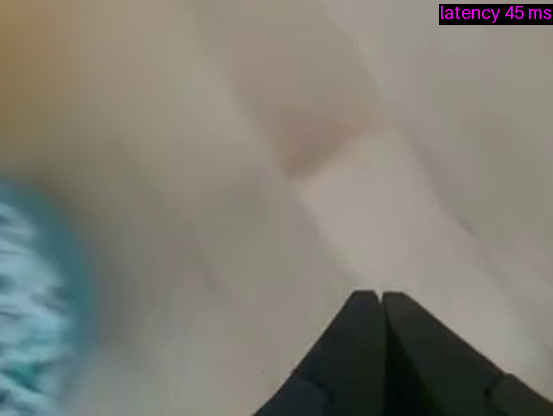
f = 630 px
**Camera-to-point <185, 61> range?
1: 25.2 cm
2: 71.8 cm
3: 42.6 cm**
1

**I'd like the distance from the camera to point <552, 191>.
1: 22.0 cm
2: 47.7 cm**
1

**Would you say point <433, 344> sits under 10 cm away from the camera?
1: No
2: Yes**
2

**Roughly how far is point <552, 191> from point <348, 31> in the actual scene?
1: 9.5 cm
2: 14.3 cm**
1

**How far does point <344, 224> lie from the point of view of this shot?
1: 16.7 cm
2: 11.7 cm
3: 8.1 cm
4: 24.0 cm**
4

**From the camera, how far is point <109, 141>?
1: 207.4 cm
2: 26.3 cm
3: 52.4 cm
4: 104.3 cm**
2

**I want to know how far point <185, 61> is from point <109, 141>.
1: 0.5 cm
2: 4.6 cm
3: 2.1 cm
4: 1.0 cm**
2

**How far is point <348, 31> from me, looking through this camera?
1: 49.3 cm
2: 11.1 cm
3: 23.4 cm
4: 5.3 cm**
3

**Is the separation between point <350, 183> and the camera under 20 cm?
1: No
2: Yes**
1

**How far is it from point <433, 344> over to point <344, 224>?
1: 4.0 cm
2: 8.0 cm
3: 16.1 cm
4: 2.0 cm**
3

